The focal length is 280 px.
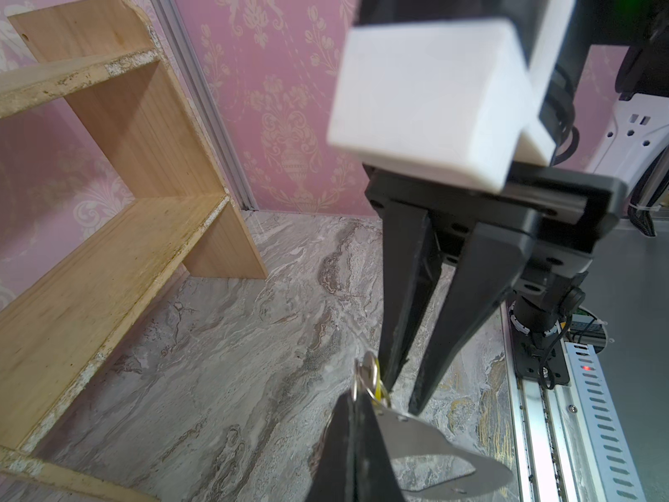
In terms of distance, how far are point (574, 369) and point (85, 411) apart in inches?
31.74

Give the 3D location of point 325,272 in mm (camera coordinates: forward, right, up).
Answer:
(647, -19, -46)

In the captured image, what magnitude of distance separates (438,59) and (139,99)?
52.6cm

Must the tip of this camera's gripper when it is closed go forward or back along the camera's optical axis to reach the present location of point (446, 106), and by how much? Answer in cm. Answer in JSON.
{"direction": "back", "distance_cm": 4.6}

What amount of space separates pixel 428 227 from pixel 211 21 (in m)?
0.756

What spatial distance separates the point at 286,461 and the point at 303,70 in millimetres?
695

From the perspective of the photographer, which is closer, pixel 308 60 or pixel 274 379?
pixel 274 379

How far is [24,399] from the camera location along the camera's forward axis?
299 mm

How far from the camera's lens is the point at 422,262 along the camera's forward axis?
12.3cm

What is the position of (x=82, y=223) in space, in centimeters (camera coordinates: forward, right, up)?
(54.9, -45.7, 4.8)

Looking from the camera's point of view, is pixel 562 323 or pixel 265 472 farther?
pixel 562 323

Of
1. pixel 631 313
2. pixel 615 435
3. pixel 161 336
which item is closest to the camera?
pixel 615 435

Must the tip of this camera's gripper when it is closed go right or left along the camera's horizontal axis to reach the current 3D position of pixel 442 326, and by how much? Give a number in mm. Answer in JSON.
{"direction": "right", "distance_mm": 36}

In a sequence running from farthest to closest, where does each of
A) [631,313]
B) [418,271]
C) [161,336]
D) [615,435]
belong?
[161,336], [631,313], [615,435], [418,271]

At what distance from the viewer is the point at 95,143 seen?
55.4 centimetres

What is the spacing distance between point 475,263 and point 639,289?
61.6 cm

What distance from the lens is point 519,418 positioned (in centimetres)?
38.0

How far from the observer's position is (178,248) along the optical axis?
434 millimetres

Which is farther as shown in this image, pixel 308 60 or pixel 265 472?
pixel 308 60

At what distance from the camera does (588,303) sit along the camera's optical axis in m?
0.469

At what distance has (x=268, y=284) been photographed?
65.5 centimetres

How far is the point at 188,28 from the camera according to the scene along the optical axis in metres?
0.657

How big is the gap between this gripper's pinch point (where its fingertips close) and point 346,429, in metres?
0.019

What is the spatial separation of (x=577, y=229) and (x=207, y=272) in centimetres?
71.3

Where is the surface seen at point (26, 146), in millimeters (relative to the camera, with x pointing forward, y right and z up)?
(472, -477, 153)

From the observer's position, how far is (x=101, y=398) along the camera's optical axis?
1.761 ft

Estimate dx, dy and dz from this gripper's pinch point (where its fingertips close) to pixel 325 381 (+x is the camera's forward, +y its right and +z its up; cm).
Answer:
(37.8, -2.0, -15.2)
